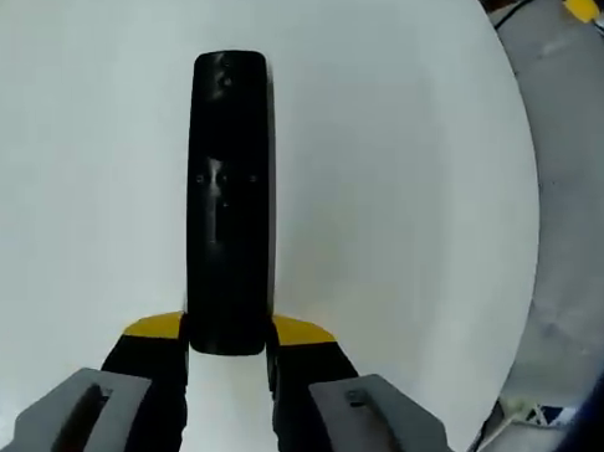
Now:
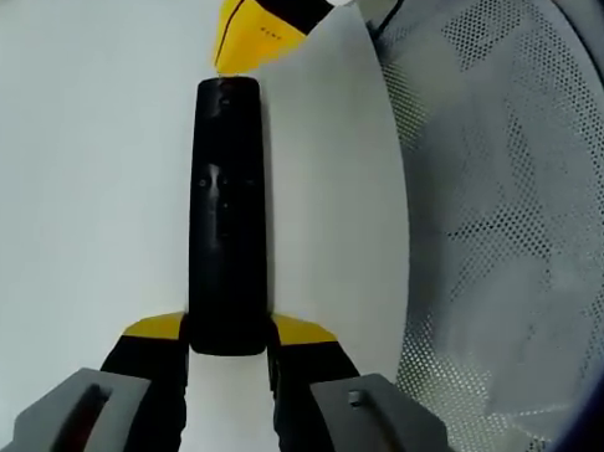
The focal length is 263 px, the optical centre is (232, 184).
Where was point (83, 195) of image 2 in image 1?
[390, 167]
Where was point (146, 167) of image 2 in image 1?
[434, 135]
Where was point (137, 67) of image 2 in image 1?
[378, 27]
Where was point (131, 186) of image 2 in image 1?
[429, 154]
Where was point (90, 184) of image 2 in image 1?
[393, 154]
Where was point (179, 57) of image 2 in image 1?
[409, 27]
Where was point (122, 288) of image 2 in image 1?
[436, 250]
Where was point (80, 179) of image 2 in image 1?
[380, 149]
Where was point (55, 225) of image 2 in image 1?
[363, 208]
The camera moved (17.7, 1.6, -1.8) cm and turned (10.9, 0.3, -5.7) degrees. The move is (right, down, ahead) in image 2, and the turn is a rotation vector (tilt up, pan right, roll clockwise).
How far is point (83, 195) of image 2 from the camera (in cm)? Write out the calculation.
Same point in image 1: (390, 167)
Lens distortion: too large to triangulate
Depth ≈ 14.3 cm
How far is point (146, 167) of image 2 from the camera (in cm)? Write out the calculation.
Same point in image 1: (434, 135)
Lens distortion: too large to triangulate
Depth ≈ 14.8 cm
